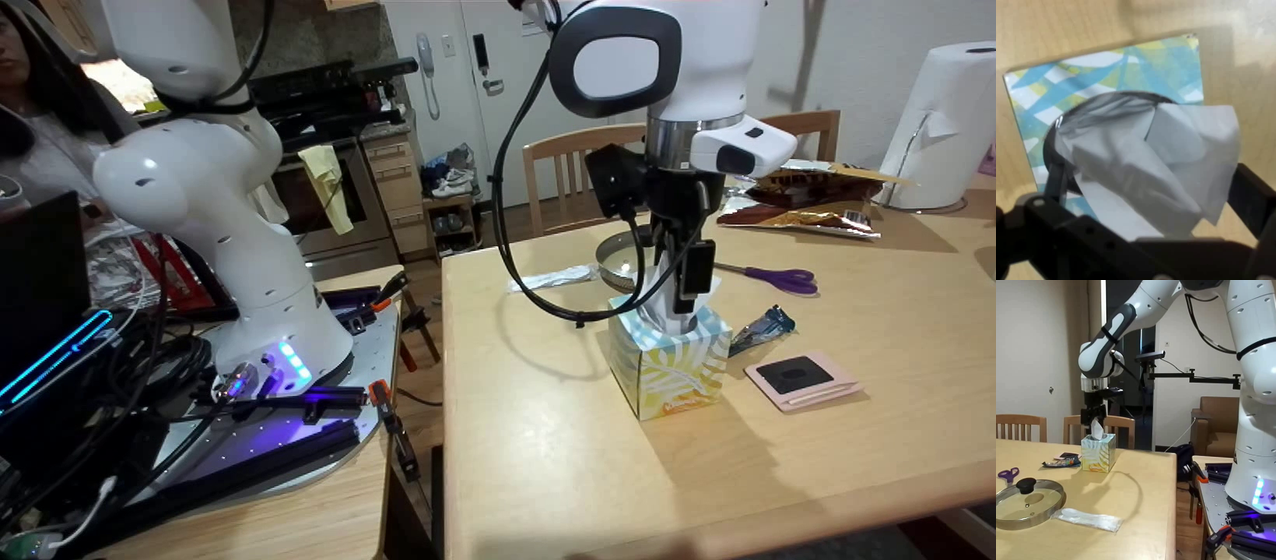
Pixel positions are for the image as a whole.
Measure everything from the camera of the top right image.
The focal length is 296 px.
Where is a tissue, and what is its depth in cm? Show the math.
Position in the image: (1130, 157)
Edges: (1073, 165), (1236, 165)
Apparent size = 1236 - 1073 = 163 px
Physical size ~ 8.5 cm
Distance from the camera = focal length * physical size / apparent size = 296 * 8.5 / 163 = 15.4 cm
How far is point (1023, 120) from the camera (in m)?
0.17
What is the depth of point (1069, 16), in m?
0.28
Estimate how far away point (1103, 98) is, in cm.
17.2
